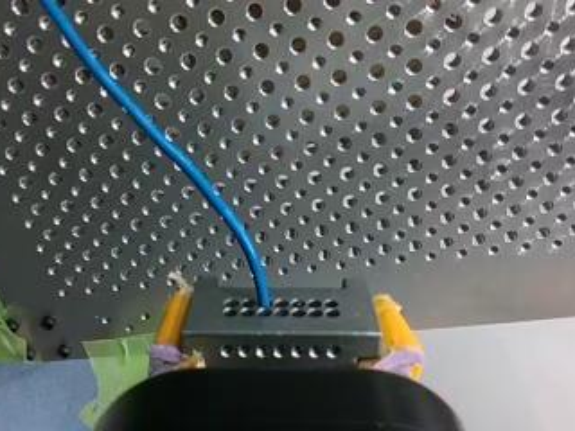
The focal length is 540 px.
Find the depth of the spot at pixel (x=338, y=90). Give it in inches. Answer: 11.9 in
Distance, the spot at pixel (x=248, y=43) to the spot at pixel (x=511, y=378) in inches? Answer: 12.5 in
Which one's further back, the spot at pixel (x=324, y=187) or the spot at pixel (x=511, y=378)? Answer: The spot at pixel (x=511, y=378)
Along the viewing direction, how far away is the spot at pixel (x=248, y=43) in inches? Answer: 11.3 in
